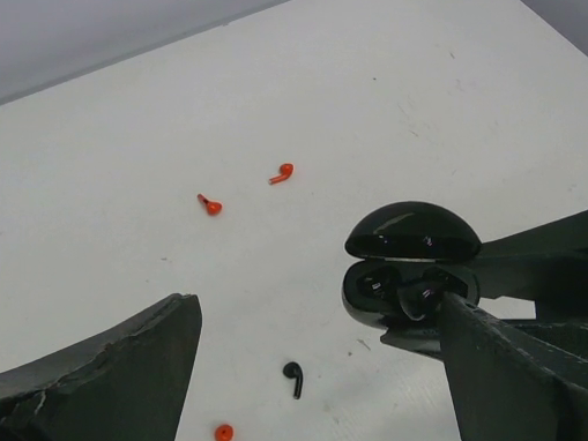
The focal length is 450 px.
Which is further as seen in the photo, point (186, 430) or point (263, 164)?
point (263, 164)

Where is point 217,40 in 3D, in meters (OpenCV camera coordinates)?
(-0.101, -0.239, 0.623)

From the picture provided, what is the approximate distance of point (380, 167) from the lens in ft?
1.70

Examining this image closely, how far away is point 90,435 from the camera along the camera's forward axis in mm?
81

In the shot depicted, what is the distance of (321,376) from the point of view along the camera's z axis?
1.325ft

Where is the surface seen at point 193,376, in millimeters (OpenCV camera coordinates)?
(-91, 142, 406)

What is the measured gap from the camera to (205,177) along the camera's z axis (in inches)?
20.24

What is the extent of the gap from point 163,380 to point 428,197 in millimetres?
428

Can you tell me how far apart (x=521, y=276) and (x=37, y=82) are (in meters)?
0.62

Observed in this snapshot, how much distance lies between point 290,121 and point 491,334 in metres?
0.48

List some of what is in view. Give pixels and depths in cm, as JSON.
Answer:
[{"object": "loose black earbud", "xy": [292, 371], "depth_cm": 40.1}]

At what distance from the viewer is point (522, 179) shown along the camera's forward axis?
510 millimetres

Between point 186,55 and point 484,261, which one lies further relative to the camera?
point 186,55

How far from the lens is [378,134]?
1.783ft

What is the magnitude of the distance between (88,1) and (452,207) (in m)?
0.48

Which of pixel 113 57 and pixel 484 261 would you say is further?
pixel 113 57

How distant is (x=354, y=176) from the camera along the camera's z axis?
51.3cm

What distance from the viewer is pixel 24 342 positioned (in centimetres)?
42.3
